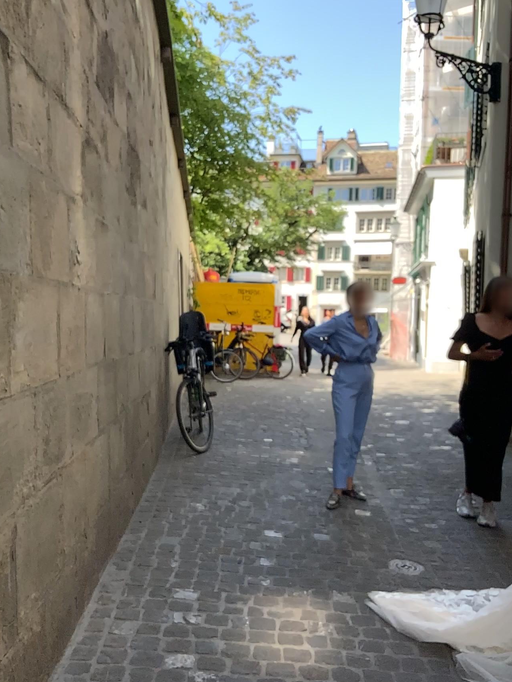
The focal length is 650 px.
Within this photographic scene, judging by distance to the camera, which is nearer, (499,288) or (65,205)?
(65,205)

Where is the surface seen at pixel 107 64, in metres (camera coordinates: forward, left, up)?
(3.38, 0.78, 1.46)

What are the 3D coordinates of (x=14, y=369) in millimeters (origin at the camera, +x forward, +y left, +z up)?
(1863, 695, -82)

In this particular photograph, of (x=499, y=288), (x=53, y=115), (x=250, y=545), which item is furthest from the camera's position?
(x=499, y=288)

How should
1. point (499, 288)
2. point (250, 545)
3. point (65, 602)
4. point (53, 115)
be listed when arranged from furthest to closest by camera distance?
point (499, 288)
point (250, 545)
point (65, 602)
point (53, 115)

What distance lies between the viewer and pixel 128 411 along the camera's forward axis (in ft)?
12.8

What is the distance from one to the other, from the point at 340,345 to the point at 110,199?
1933 mm

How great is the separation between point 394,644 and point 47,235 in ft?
6.77

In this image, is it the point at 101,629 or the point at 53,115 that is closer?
the point at 53,115

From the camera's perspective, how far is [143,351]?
15.0 feet

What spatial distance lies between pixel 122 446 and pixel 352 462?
68.9 inches

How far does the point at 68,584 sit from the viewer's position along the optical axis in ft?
8.19

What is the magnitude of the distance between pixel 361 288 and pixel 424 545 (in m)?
1.86

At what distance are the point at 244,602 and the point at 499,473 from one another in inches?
84.4

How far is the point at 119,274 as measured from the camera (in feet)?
11.9

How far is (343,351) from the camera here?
455cm

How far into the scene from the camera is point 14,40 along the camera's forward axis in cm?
189

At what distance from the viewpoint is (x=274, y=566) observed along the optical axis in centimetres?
331

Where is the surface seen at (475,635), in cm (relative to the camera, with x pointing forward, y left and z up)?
(243, -82, -110)

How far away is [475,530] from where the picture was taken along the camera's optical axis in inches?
162

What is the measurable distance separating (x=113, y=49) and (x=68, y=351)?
194 centimetres

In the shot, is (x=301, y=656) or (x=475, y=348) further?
(x=475, y=348)

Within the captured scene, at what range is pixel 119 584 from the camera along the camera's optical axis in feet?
9.80
